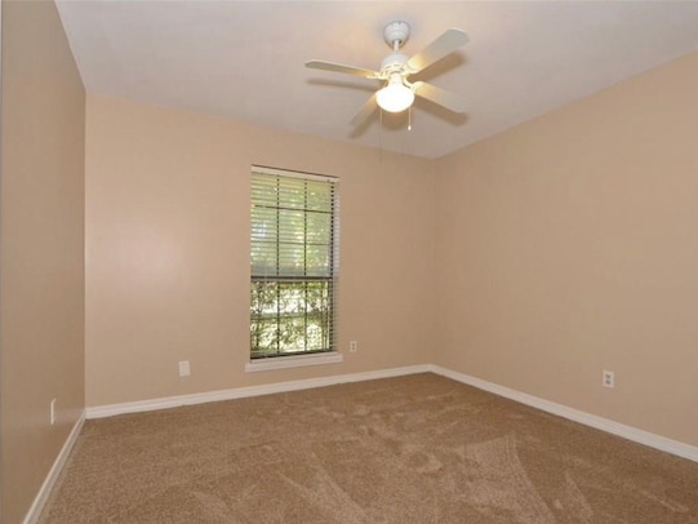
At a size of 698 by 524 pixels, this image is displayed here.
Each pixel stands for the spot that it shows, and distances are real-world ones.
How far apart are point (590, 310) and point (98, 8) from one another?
12.2ft

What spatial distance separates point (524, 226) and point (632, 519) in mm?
2328

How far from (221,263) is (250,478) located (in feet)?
6.24

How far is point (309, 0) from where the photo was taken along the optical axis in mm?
2114

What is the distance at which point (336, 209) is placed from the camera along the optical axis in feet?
13.7

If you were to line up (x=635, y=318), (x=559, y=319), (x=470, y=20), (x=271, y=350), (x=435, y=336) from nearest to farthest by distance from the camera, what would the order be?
(x=470, y=20), (x=635, y=318), (x=559, y=319), (x=271, y=350), (x=435, y=336)

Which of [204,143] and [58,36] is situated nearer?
[58,36]

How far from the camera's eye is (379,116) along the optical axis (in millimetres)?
3673

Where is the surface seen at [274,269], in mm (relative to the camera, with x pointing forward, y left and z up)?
(3882, 714, -68)

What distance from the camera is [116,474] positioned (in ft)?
7.38

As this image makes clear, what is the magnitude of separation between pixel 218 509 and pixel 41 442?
904 millimetres

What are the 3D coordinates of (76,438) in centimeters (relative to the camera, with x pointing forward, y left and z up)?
(270, 180, -116)

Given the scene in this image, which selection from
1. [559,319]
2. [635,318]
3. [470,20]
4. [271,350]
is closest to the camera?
[470,20]

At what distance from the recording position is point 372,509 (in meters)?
1.93

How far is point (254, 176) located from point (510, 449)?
119 inches

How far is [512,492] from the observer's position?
6.79ft

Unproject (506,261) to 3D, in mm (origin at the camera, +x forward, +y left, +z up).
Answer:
(3780, -1478, 6)

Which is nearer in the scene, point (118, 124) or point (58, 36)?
point (58, 36)

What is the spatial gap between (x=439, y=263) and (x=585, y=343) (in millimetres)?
1827

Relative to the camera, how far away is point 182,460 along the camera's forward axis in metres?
2.42

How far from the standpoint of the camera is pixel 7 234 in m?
1.52

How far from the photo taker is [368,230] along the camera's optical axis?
430cm

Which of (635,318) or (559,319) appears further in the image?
(559,319)
